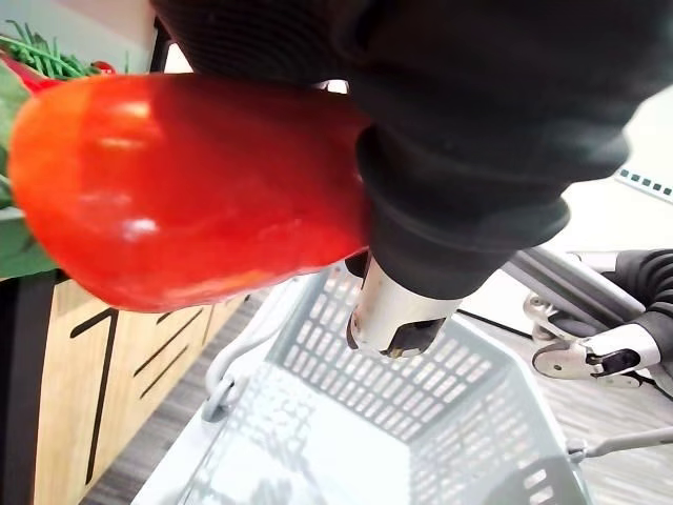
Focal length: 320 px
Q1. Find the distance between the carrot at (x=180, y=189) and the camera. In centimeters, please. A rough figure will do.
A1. Approx. 7 cm

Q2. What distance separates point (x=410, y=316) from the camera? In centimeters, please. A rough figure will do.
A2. Approx. 9 cm

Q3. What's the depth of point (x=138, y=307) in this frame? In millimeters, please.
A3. Approx. 66 mm

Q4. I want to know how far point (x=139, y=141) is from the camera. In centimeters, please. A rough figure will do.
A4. Approx. 6 cm

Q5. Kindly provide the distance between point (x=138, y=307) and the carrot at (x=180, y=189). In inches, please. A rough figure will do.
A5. Approx. 1 in

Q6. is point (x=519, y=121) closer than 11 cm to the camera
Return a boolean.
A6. True

